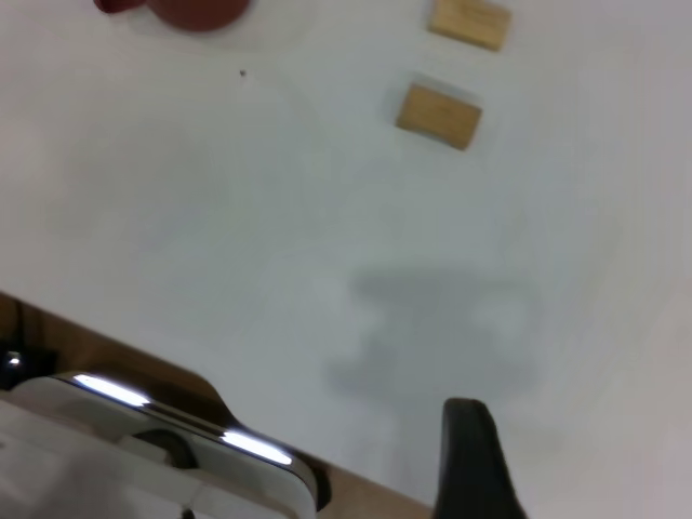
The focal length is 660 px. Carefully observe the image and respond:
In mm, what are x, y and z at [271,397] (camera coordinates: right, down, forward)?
(-59, 114, 566)

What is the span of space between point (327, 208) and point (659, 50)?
318mm

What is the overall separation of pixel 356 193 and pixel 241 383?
0.630 ft

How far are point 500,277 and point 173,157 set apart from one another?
30.1 centimetres

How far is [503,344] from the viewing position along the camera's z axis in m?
0.569

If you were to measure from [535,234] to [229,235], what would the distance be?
26.5 centimetres

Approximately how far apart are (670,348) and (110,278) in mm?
484

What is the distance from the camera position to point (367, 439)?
56.6cm

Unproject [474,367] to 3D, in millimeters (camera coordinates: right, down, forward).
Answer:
(115, 88, 568)

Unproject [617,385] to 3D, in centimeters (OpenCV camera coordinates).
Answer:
(23.8, 10.3, 56.9)

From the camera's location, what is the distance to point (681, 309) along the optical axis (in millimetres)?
571

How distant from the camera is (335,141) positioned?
57.1cm

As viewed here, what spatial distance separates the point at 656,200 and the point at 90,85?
497 millimetres

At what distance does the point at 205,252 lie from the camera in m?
0.569

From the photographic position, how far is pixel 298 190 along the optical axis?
0.570 meters

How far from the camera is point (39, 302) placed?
56.7cm

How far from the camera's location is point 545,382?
56.8cm

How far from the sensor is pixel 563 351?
569 millimetres
